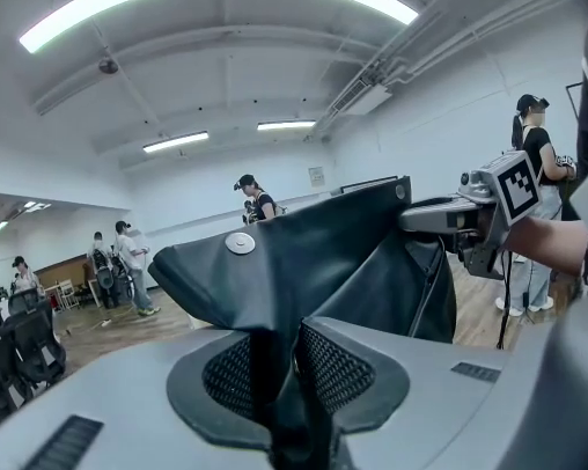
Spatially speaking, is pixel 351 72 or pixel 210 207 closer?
pixel 351 72

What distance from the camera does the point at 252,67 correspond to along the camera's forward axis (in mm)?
2047

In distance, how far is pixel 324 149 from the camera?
5048mm

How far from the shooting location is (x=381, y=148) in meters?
3.408

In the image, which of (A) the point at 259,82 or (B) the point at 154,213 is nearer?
(A) the point at 259,82

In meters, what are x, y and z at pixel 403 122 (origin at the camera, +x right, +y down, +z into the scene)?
(2.137, -2.151, 2.698)

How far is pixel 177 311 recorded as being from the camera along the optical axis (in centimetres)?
241.3

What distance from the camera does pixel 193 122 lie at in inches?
112.76

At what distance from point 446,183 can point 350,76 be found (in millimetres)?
2676

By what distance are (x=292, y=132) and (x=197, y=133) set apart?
2.605 meters

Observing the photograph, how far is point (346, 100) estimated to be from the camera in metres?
2.731

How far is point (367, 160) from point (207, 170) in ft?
13.246

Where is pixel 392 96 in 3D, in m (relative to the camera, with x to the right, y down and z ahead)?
(2.001, -2.717, 2.638)

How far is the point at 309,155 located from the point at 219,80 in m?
3.259

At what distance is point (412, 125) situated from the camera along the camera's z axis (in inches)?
100.76

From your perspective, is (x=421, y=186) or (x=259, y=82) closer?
(x=259, y=82)

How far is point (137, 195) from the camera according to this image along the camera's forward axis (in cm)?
345.4

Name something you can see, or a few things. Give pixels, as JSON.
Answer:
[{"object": "round metal snap", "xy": [240, 242]}]
